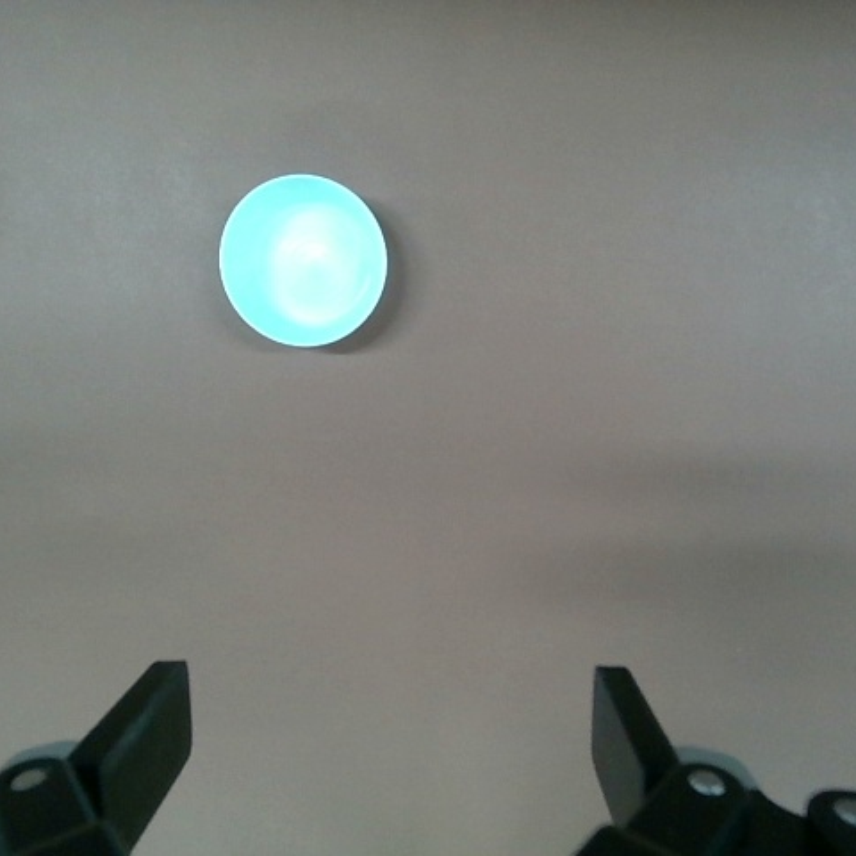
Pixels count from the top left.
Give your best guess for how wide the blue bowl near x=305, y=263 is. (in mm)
123 millimeters
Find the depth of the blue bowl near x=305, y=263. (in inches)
It's roughly 20.7 inches from the lens.
